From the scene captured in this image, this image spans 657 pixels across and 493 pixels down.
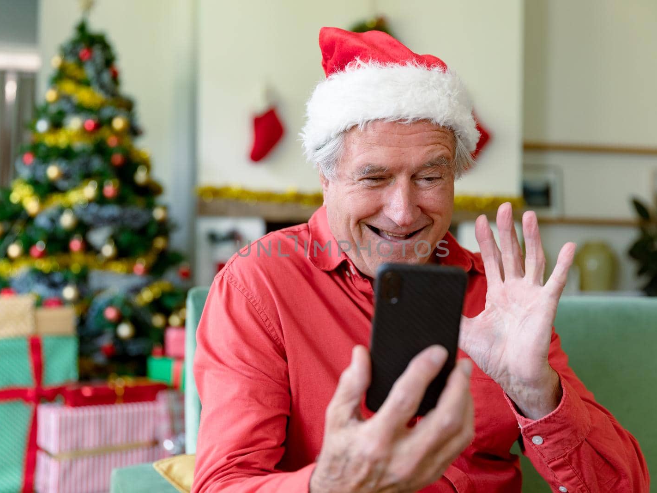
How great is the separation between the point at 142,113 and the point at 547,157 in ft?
9.30

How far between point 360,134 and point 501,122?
3394 mm

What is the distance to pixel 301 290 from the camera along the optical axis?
1030 mm

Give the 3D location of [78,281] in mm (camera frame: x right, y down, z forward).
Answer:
(-1134, 157, 2918)

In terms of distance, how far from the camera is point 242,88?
3839 millimetres

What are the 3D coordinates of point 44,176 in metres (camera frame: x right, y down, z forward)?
(-1.32, -0.33, 2.99)

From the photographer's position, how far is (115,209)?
296 centimetres

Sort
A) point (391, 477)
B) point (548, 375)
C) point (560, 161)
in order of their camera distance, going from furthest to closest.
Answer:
point (560, 161) → point (548, 375) → point (391, 477)

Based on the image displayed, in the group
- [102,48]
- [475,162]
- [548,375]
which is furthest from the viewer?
[102,48]

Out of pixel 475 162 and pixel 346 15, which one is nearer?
pixel 475 162

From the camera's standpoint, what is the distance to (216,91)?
3817 mm

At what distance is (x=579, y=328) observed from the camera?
1.28 meters

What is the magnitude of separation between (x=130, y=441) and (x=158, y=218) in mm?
1086

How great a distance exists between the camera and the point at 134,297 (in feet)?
9.76

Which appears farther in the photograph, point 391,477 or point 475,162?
point 475,162

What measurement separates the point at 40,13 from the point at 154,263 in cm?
195

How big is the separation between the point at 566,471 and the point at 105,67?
9.62 ft

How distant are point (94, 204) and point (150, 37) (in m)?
1.67

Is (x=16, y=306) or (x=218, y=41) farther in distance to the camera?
(x=218, y=41)

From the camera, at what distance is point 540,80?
4.62 meters

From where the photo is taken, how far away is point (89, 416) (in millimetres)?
2413

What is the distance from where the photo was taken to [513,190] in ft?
13.7

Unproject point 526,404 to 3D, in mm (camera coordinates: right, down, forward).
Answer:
(276, 221, 887)
